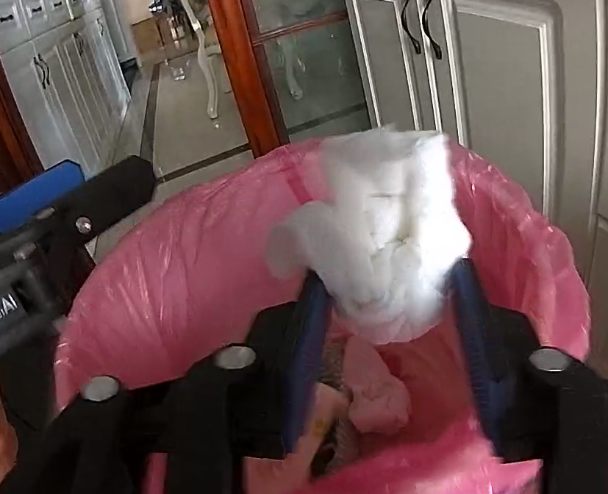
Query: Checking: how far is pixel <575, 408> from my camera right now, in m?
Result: Approximately 0.063 m
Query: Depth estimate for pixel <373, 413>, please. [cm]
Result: Approximately 32.1 cm
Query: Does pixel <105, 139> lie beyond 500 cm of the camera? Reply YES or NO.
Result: NO
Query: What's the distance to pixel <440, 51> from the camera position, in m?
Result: Approximately 0.676 m
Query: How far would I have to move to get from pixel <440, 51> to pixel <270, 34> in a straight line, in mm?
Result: Approximately 627 mm
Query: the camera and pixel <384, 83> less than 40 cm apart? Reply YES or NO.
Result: NO
